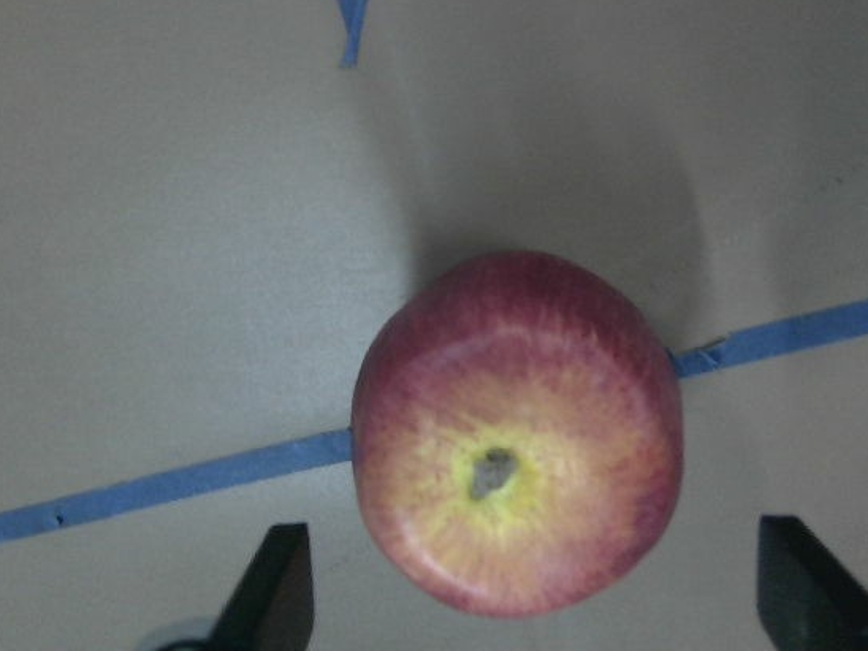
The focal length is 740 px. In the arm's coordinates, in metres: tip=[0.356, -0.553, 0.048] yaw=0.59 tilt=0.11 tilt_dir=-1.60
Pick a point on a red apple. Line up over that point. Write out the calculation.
Red apple: pixel (520, 425)
Where the gripper would land: (529, 536)
Offset right in the image ~ -0.002 m
Offset up in the image ~ 0.030 m
Image right, in the arm's axes = (cos(yaw), sin(yaw)) = (cos(0.59), sin(0.59)) = (0.831, 0.556)
Image up, in the arm's axes = (-sin(yaw), cos(yaw)) = (-0.556, 0.831)
Move = offset right * image right + offset up * image up = -0.002 * (0.831, 0.556) + 0.030 * (-0.556, 0.831) = (-0.018, 0.024) m
Goal = tip + move = (0.356, -0.553) + (-0.018, 0.024) = (0.338, -0.529) m
Distance to move = sqrt((-0.018)**2 + 0.024**2) = 0.030 m
Lined up already (within 0.02 m)? 0.030 >= 0.02, so no
